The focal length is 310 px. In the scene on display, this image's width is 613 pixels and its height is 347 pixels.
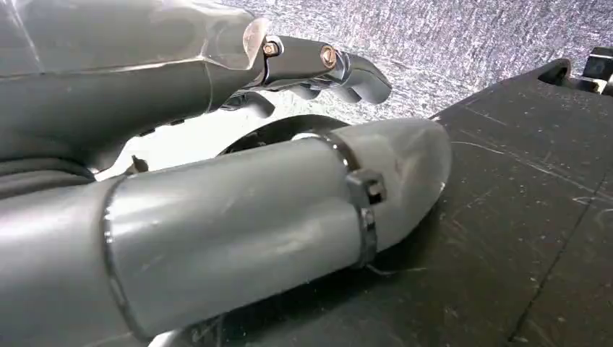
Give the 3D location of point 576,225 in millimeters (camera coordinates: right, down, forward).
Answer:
(53, 10, 61)

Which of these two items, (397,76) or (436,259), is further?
(397,76)

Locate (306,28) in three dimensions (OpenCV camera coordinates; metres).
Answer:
(-0.016, -0.469, 0.986)

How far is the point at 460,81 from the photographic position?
2.249 ft

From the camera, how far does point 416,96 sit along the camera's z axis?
2.503ft

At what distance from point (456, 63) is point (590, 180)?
2.338 ft

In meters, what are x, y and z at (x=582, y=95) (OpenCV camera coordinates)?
(0.103, -0.030, 0.117)

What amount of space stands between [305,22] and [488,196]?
3.415 feet

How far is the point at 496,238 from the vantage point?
0.060 meters

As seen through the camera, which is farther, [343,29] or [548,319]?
[343,29]

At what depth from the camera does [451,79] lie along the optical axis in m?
0.701

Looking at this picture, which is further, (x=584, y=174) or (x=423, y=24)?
(x=423, y=24)

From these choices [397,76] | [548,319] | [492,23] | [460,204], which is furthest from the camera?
[397,76]

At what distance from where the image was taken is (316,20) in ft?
3.116

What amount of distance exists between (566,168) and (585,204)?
0.57 inches

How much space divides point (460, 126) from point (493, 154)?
0.018 m

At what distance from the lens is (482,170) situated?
0.255 feet

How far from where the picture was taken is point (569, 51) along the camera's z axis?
1.774ft

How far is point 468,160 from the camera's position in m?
0.082

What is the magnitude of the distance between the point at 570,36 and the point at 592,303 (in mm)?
690

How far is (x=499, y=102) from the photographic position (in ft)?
0.371

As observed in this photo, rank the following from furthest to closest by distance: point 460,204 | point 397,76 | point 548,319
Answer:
point 397,76
point 460,204
point 548,319
